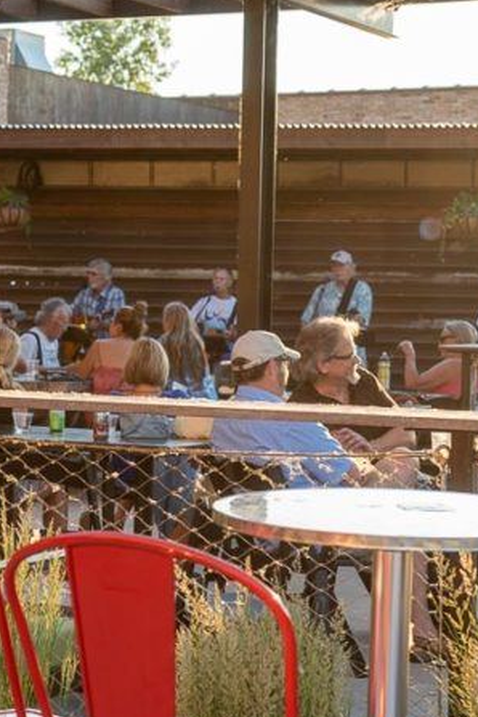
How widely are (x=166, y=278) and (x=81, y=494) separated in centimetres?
860

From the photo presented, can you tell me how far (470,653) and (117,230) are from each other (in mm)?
14598

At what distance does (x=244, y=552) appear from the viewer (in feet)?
21.4

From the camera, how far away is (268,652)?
3.54 m

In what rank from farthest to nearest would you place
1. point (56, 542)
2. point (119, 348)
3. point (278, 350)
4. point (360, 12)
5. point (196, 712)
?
point (360, 12)
point (119, 348)
point (278, 350)
point (196, 712)
point (56, 542)

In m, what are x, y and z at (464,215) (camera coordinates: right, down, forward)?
(2.03, -1.29, 16.48)

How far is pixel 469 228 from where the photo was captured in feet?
54.2

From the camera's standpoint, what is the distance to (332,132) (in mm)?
16631

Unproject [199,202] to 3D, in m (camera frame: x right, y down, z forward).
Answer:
(-0.38, -1.50, 17.44)

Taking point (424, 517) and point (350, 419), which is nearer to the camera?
point (424, 517)

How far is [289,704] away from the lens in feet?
7.80

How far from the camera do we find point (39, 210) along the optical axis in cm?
1783

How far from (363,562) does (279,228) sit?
11.8m

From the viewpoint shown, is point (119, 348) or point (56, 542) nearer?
point (56, 542)

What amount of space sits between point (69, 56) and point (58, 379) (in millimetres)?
46131

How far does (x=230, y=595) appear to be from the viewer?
6.99m

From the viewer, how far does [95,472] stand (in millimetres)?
7609

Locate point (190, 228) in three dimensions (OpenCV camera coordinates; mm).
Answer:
(-472, -1254, 17507)

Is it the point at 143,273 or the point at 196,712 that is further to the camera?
the point at 143,273

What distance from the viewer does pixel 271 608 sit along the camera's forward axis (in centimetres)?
238

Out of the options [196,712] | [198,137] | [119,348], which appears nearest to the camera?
[196,712]

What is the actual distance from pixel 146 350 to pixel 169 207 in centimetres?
968

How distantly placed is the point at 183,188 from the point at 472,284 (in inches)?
115
